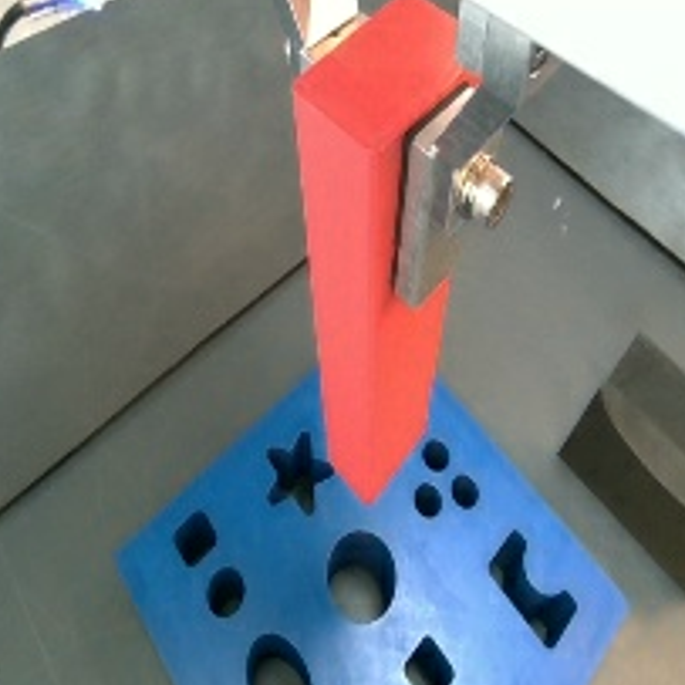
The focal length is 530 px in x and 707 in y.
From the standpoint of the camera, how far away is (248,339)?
0.458m

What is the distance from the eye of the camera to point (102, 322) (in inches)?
15.73

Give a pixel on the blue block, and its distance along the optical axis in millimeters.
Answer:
[210,528], 344 millimeters

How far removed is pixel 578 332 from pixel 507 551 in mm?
200

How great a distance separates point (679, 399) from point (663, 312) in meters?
0.102

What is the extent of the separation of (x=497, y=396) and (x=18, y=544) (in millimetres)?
375

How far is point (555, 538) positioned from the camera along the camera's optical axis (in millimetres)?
343

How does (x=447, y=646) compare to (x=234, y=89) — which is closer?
(x=447, y=646)

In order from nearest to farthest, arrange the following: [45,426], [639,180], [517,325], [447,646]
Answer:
1. [447,646]
2. [45,426]
3. [517,325]
4. [639,180]

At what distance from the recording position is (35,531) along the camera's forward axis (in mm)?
374

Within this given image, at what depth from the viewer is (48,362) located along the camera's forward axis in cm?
38.1

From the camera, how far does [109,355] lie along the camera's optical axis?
1.325 ft

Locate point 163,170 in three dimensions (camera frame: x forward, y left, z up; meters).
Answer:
(0.418, 0.142, 0.102)

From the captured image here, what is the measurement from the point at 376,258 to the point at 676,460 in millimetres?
402

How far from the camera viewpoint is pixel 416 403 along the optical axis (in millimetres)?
205

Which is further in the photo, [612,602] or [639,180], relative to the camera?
[639,180]

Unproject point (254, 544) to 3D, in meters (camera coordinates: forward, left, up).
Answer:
(0.329, 0.054, -0.094)

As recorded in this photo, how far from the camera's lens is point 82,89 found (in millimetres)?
390
